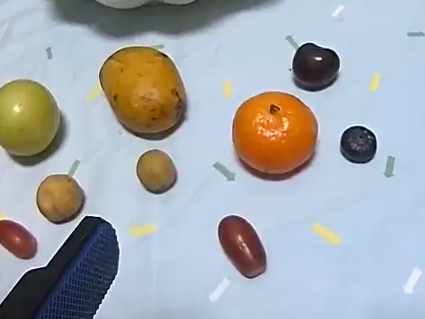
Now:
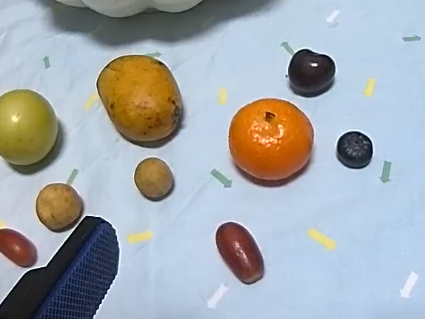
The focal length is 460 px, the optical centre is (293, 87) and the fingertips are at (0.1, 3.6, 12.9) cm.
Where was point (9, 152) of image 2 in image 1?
[11, 143]
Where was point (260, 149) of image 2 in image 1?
[264, 142]
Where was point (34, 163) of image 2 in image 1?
[35, 154]
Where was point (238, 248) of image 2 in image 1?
[240, 241]
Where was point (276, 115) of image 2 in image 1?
[281, 108]
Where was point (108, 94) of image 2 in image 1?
[111, 85]
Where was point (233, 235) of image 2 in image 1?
[236, 229]
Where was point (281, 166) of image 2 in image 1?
[285, 160]
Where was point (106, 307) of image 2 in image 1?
[107, 306]
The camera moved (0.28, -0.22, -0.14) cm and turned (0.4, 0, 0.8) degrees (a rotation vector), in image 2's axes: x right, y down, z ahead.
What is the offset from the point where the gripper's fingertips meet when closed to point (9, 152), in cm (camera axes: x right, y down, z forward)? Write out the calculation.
Match in image 1: (11, 143)
Lens distortion: too large to triangulate
Depth by eye ≈ 23.8 cm
Right of the camera ≈ -17.2 cm
Down from the camera ≈ 3.9 cm
From the fingertips = (right, down, depth) - fingertips = (-17.2, 3.9, 23.8) - (0.1, 3.6, 12.9) = (-17.3, 0.3, 10.9) cm
Would closing now pinch that exact spot? no
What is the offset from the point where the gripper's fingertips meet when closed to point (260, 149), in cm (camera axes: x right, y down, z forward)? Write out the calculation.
Match in image 1: (264, 142)
Lens distortion: small
Without the rotation = (264, 142) rotated by (-0.4, 0, -0.8) degrees = (265, 146)
Disparity in x = 265 - 260 = 5 px, too small to triangulate
Depth by eye ≈ 23.7 cm
Right of the camera = (x - centre x) × depth / focal length = (260 - 293) × 23.7 / 460 = -1.7 cm
Down from the camera = (y - centre y) × depth / focal length = (149 - 87) × 23.7 / 460 = 3.2 cm
From the fingertips = (right, down, depth) - fingertips = (-1.7, 3.2, 23.7) - (0.1, 3.6, 12.9) = (-1.8, -0.4, 10.8) cm
Would closing now pinch that exact spot? no
